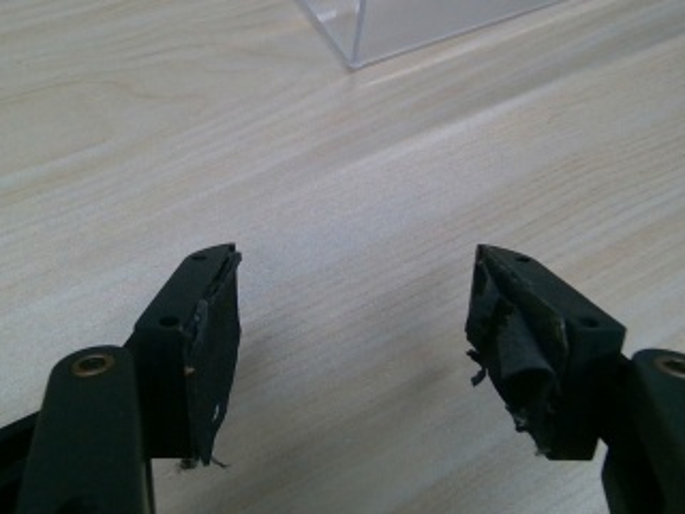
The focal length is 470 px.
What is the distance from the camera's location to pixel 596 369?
0.07 meters

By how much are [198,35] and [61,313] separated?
10.8 cm

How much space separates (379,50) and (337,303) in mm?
97

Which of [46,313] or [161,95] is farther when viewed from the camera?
[161,95]

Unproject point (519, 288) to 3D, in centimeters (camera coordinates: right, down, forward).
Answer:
(3.2, 0.6, 8.5)

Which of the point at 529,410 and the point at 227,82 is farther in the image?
the point at 227,82

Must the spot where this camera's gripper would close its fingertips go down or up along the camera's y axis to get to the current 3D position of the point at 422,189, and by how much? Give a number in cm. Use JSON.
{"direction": "up", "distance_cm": 2.8}

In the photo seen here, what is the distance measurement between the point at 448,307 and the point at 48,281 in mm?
109

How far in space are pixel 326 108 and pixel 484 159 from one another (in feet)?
0.18

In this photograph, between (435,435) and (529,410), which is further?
(435,435)

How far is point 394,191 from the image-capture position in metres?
0.14

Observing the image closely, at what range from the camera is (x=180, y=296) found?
7.4 centimetres

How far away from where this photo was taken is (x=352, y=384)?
0.12 meters

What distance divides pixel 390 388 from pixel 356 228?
0.05 m

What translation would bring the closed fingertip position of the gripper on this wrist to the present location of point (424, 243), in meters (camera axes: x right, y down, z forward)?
(0.021, -0.012, 0.023)

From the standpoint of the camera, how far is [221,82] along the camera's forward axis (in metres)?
0.16

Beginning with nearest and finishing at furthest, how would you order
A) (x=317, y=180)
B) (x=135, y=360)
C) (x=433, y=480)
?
(x=135, y=360)
(x=433, y=480)
(x=317, y=180)

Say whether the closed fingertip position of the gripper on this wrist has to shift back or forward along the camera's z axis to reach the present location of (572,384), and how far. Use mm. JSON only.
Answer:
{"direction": "back", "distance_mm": 42}

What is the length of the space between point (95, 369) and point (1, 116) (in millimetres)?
125

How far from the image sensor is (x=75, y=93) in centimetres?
14.8

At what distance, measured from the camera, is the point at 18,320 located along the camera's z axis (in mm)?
116

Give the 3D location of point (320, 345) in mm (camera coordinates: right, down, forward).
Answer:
(-6, 23, 121)

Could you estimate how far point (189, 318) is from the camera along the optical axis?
0.07 meters

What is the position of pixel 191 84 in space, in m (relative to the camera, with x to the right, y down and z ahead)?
(-0.051, -0.058, 0.154)

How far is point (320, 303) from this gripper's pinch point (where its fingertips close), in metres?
0.02

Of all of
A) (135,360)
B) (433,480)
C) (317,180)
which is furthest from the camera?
(317,180)

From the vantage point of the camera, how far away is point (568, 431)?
0.07 meters
